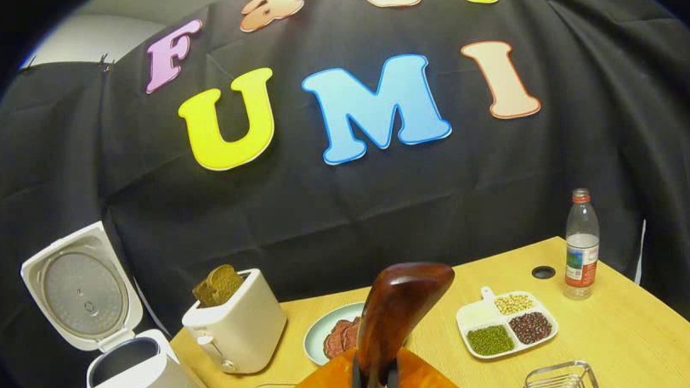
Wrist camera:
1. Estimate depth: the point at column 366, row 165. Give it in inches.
About 29 inches from the camera.
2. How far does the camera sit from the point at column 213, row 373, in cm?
The depth is 41 centimeters.
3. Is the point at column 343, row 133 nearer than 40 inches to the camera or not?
Yep
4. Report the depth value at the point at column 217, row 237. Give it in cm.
Around 80 centimeters.
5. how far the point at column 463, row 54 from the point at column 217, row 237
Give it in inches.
Close to 38 inches.
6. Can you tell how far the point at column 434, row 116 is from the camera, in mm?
The depth is 685 millimeters.
